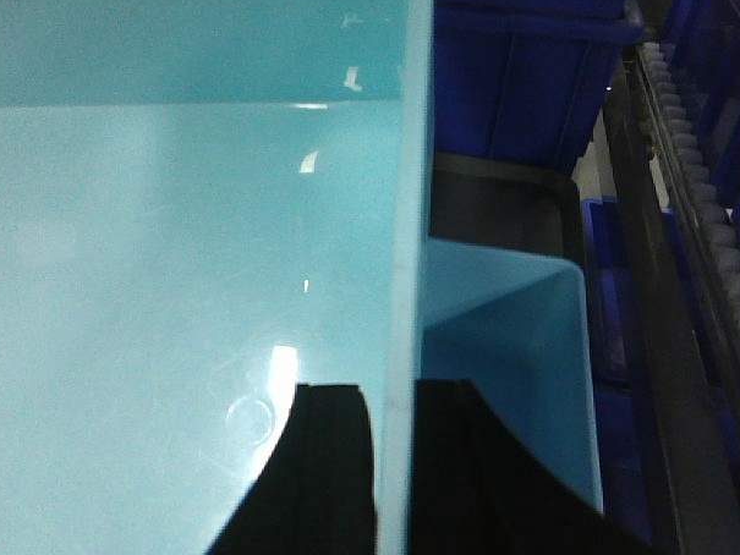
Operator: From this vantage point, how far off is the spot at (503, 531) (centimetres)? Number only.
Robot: 7.0
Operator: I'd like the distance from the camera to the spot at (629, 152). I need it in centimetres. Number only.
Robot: 67.3
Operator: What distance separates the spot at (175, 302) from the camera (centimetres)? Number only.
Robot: 19.9
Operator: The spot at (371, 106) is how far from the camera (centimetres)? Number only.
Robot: 21.3
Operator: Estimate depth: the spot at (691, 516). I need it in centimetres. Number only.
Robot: 39.4
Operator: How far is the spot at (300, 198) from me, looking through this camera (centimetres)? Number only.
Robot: 20.7
